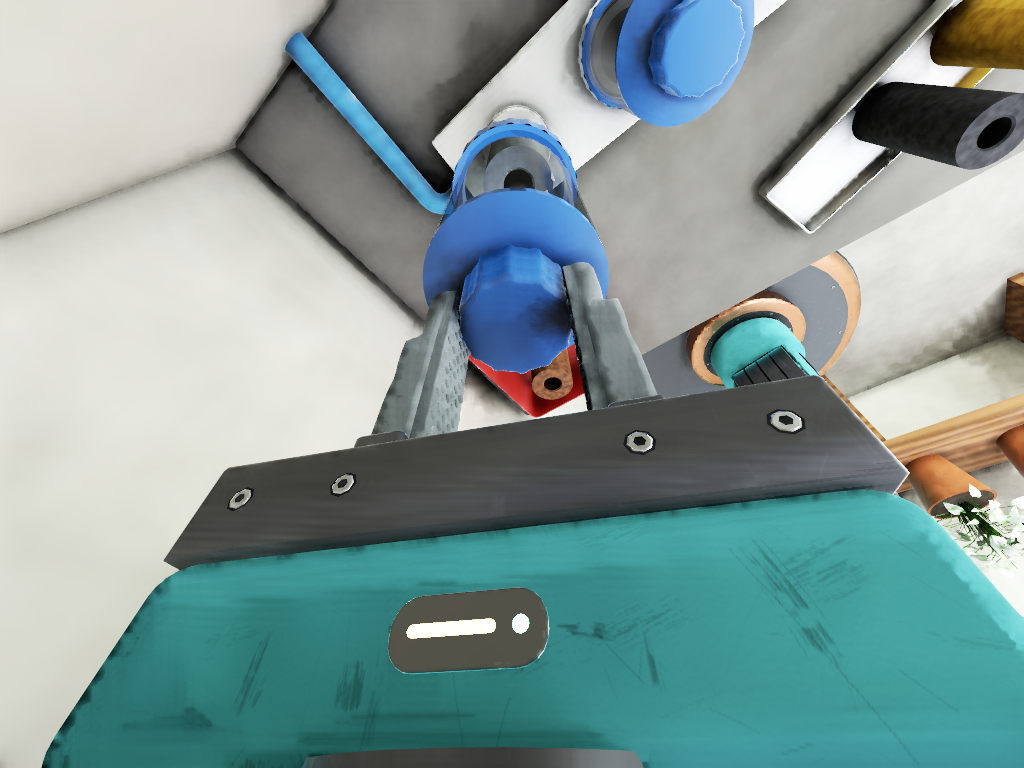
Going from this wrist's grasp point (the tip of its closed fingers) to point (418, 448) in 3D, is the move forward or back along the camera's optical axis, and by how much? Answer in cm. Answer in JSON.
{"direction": "back", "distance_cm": 8.0}

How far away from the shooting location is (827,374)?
5.375ft

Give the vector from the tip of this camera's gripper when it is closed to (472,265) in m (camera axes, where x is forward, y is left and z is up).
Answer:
(-0.002, 0.016, 0.013)

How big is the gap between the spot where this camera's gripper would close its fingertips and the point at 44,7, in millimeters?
222

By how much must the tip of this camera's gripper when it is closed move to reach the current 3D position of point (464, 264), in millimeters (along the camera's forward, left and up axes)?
(-2, 19, 14)

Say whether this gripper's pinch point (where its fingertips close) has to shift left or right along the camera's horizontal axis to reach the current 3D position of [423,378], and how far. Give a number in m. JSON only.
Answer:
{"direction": "left", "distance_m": 0.026}

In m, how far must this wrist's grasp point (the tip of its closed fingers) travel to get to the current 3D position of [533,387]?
0.327

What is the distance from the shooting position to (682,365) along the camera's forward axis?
3.434 ft

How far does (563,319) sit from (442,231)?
56 mm

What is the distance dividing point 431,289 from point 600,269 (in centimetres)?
6.8

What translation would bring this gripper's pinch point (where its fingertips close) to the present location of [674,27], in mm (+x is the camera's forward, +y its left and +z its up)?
(45, -81, 148)

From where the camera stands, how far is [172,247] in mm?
319

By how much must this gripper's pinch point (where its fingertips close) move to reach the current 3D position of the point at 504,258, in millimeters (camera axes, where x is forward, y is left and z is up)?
(-15, 4, 11)

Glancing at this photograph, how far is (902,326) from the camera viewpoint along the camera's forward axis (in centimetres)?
148.0

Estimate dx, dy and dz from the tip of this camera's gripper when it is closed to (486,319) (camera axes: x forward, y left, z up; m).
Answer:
(-0.015, 0.010, -0.010)

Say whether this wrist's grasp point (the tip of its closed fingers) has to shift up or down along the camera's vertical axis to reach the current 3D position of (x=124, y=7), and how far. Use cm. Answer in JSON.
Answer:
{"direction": "up", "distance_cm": 14.7}

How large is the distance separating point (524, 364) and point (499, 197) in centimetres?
6.0

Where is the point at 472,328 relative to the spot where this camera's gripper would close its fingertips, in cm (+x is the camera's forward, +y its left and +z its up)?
(-1.3, 1.5, -1.3)

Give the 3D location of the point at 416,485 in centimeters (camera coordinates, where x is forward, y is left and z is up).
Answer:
(6.3, 1.6, -1.7)

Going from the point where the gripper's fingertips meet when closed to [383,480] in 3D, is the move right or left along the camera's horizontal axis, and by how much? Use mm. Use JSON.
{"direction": "left", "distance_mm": 23}
